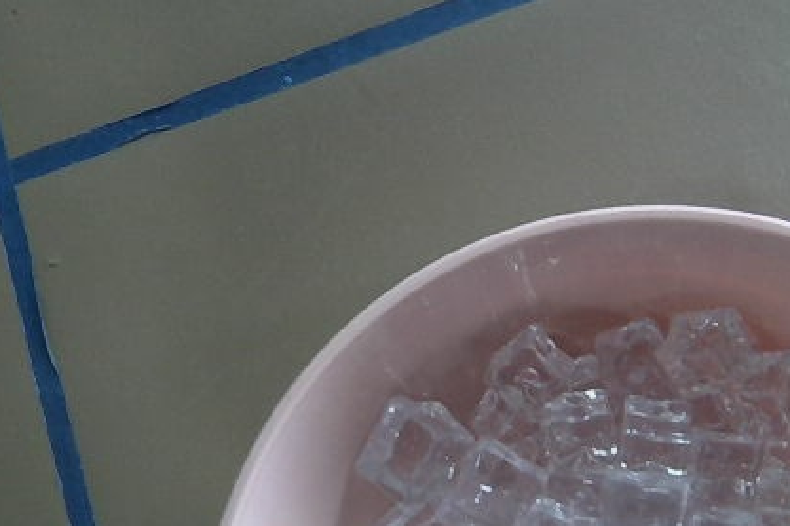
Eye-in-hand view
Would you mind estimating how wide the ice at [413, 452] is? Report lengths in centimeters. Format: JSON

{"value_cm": 3}

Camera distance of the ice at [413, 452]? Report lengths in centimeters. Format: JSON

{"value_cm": 25}

